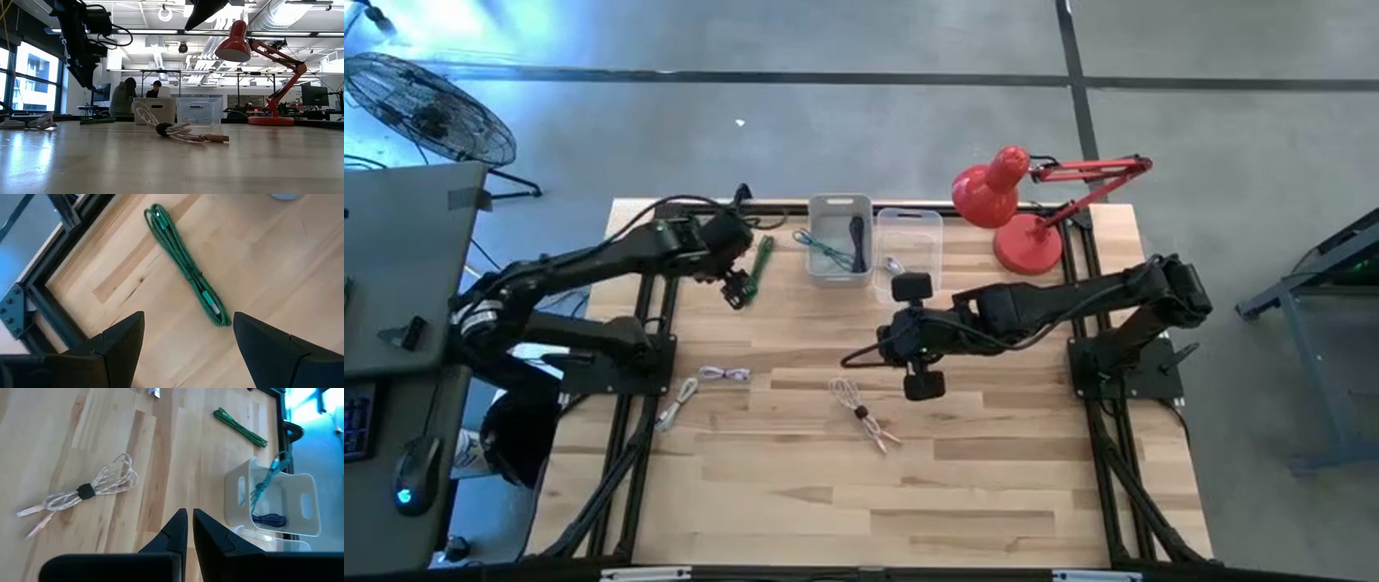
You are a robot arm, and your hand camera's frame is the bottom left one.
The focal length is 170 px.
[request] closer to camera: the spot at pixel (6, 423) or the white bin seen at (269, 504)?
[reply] the spot at pixel (6, 423)
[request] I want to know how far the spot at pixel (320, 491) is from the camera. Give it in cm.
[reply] around 197.8 centimetres
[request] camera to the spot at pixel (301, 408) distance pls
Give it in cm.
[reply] around 223.8 centimetres
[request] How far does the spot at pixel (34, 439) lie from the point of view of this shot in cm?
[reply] around 26.9 centimetres
